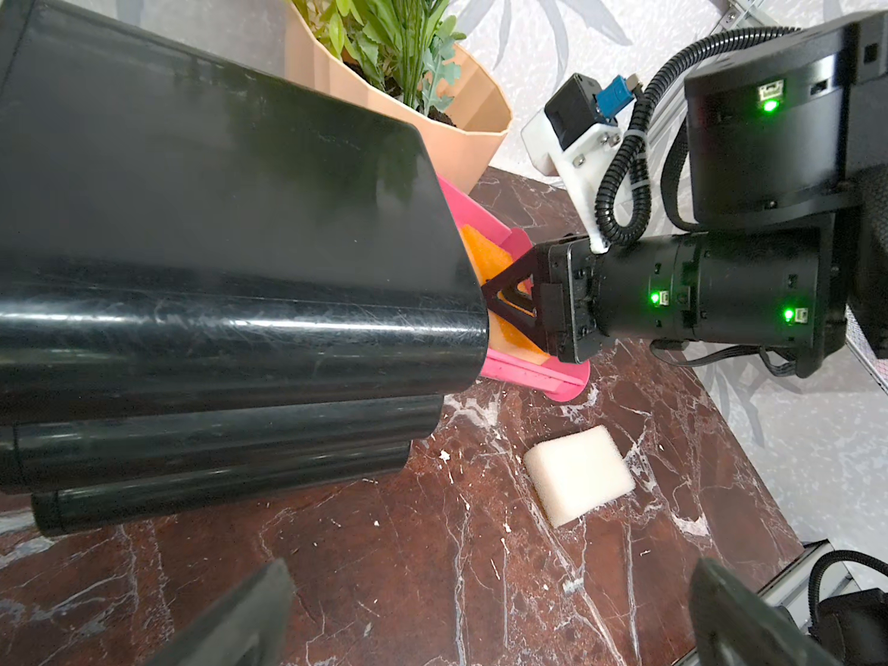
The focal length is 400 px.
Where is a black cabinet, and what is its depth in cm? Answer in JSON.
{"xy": [196, 247], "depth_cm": 14.6}
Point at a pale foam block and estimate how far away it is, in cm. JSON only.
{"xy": [579, 473], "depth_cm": 39.5}
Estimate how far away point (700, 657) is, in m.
0.090
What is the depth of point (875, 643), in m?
0.306
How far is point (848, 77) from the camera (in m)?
0.140
